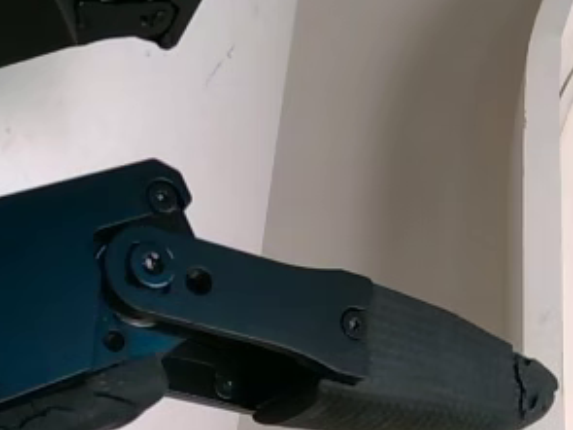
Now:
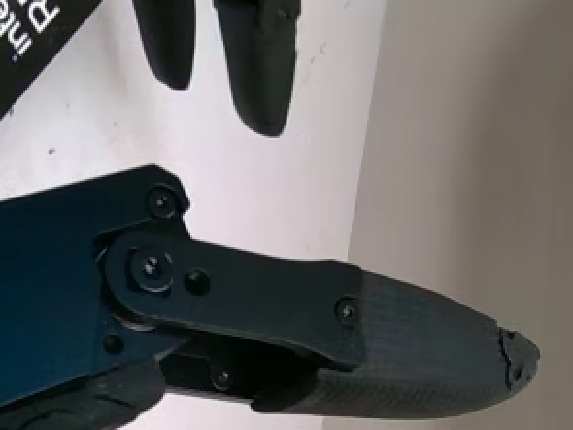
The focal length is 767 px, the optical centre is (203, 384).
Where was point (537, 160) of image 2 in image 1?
[444, 162]
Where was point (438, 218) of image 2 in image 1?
[351, 218]
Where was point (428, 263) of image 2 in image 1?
[342, 262]
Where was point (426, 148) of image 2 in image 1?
[339, 150]
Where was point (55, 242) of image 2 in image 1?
on the gripper
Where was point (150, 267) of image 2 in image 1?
on the gripper
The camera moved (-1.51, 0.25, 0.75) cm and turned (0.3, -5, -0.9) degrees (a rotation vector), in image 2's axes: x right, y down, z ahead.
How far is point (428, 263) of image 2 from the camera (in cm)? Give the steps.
Match in image 1: (342, 262)
Lens distortion: small
With the camera's turn undone = (342, 262) rotated by (-0.3, 5, 0.9) degrees = (414, 266)
Disparity in x = 414 - 428 = -14 px
Pixels from centre = 414 - 203 = 211 px
Depth = (focal length * move right - pixels from centre * move ahead) / disparity = (767 * (-1.51) - 211 * 0.75) / (-14) = (-1158.17 - 158.25) / (-14) = -1316.42 / (-14) = 94.0 cm
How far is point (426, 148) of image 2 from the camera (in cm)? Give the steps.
Match in image 1: (339, 150)
Lens distortion: small
With the camera's turn undone = (339, 150) rotated by (-0.3, 5, 0.9) degrees = (413, 153)
Disparity in x = 413 - 426 = -13 px
Pixels from centre = 413 - 203 = 210 px
Depth = (focal length * move right - pixels from centre * move ahead) / disparity = (767 * (-1.51) - 210 * 0.75) / (-13) = (-1158.17 - 157.5) / (-13) = -1315.67 / (-13) = 101.2 cm
